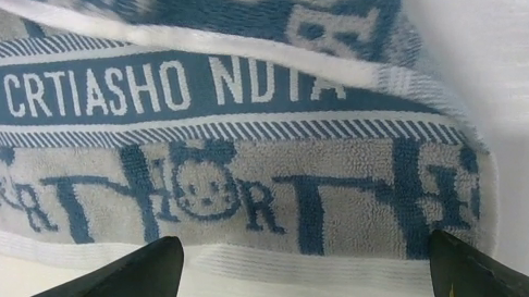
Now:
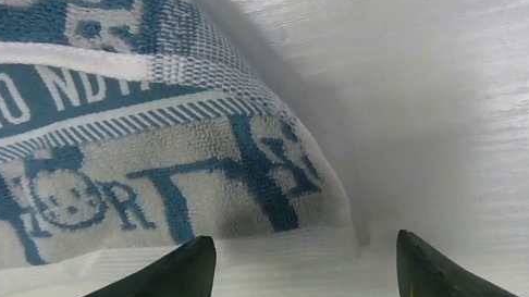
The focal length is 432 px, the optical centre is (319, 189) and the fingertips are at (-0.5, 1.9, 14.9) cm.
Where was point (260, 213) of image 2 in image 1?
[399, 239]
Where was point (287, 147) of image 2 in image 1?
[461, 177]
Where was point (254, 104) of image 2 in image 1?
[447, 130]
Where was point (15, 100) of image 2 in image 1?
[181, 88]
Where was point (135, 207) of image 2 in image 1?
[267, 209]
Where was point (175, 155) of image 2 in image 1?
[331, 167]
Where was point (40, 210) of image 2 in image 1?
[176, 196]
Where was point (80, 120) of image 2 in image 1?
[238, 117]
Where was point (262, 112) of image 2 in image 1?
[447, 139]
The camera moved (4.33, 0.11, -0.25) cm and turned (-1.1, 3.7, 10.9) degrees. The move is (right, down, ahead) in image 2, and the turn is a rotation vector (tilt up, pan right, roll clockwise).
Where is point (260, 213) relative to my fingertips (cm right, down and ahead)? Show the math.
Same point in image 1: (399, 239)
Lens distortion: small
Without the rotation = (399, 239) rotated by (1.1, -3.7, -10.9) degrees = (378, 217)
Disparity in x = 378 − 260 = 118 px
Pixels from centre = 378 − 319 = 59 px
Depth = (focal length × move right − pixels from centre × move ahead) / disparity = (432 × 4.33 − 59 × (-0.25)) / 118 = (1870.56 − (-14.75)) / 118 = 1885.31 / 118 = 16.0 cm
Right of the camera = (x − centre x) × depth / focal length = (260 − 319) × 16.0 / 432 = -2.2 cm
Down from the camera = (y − centre y) × depth / focal length = (213 − 189) × 16.0 / 432 = 0.9 cm
From the fingertips = (right, down, depth) − fingertips = (-2.2, 0.9, 16.0) − (-0.5, 1.9, 14.9) = (-1.7, -1.0, 1.1) cm
Between the fingers? maybe
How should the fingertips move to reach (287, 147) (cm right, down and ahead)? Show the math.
Same point in image 1: (461, 177)
Lens distortion: small
Without the rotation = (461, 177) rotated by (1.1, -3.7, -10.9) degrees = (426, 145)
Disparity in x = 426 − 287 = 139 px
Pixels from centre = 426 − 319 = 107 px
Depth = (focal length × move right − pixels from centre × move ahead) / disparity = (432 × 4.33 − 107 × (-0.25)) / 139 = (1870.56 − (-26.75)) / 139 = 1897.31 / 139 = 13.6 cm
Right of the camera = (x − centre x) × depth / focal length = (287 − 319) × 13.6 / 432 = -1.0 cm
Down from the camera = (y − centre y) × depth / focal length = (147 − 189) × 13.6 / 432 = -1.3 cm
From the fingertips = (right, down, depth) − fingertips = (-1.0, -1.3, 13.6) − (-0.5, 1.9, 14.9) = (-0.5, -3.2, -1.3) cm
Between the fingers? no
